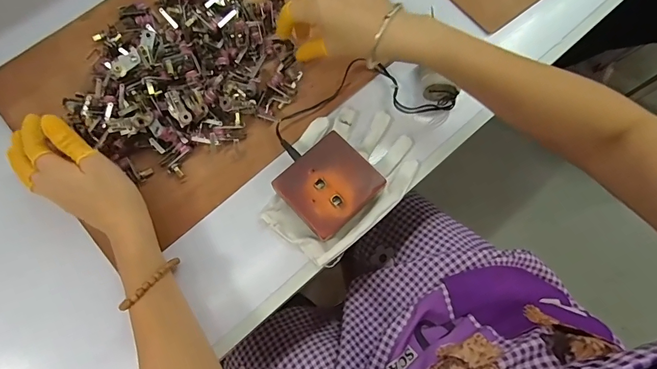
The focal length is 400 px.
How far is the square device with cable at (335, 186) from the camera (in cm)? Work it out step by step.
Endpoints: (297, 215), (360, 154)
Real size ~ 8.8 cm
Size in pixels = sqrt((360 - 297)**2 + (215 - 154)**2) = 88 px
Depth = focal length * real size / size in pixels = 400 * 8.8 / 88 = 40.0 cm
